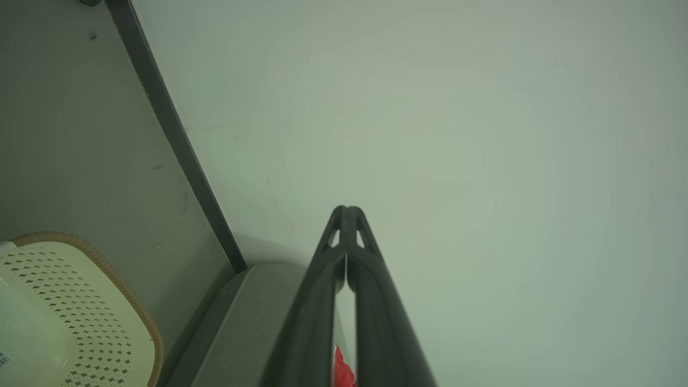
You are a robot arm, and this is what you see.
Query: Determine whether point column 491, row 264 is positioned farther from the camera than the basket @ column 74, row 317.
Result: yes
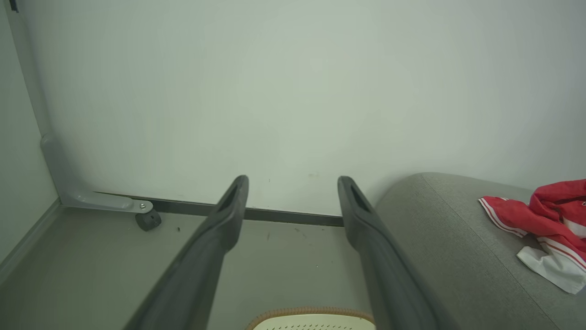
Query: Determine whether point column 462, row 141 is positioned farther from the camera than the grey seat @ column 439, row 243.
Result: yes
